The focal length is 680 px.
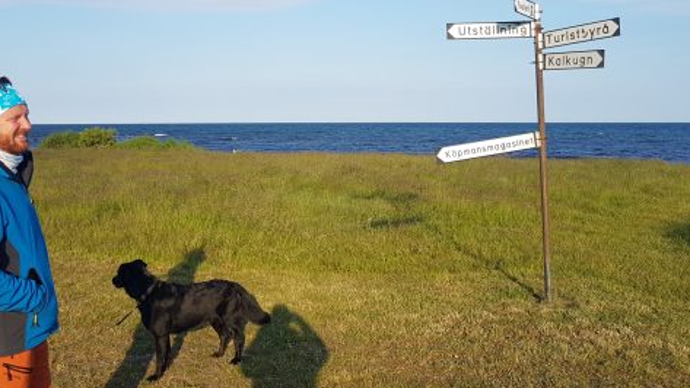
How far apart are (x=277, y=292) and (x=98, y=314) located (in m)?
2.26

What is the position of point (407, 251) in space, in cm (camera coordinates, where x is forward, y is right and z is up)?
(1130, 103, -95)

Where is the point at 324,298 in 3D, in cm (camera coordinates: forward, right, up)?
(867, -26, -132)

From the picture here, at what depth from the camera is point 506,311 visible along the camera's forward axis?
8.06 meters

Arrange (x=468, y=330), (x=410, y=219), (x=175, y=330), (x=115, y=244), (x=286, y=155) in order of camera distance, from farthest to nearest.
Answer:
1. (x=286, y=155)
2. (x=410, y=219)
3. (x=115, y=244)
4. (x=468, y=330)
5. (x=175, y=330)

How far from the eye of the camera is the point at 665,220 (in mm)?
14451

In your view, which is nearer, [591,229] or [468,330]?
[468,330]

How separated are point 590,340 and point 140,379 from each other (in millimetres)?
4391

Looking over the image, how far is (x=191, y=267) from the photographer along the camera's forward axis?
34.3ft

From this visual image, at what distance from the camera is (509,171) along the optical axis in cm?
2455

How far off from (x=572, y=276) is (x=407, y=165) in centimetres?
1771

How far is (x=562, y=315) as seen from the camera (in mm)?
7834

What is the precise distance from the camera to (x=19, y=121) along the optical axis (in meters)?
3.10

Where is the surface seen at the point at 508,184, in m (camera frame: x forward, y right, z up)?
(20.36, 4.84, 0.28)

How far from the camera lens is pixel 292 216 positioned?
14263 mm

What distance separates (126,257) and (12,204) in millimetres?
8269

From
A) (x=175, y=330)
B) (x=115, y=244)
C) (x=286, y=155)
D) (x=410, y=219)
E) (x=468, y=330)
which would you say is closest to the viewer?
(x=175, y=330)

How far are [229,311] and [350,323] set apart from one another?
5.32 feet

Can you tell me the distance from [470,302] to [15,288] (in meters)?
6.36

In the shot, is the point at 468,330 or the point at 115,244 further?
the point at 115,244

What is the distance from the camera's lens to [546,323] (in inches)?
297

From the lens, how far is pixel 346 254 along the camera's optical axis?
11.1m

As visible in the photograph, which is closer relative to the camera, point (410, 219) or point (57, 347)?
point (57, 347)
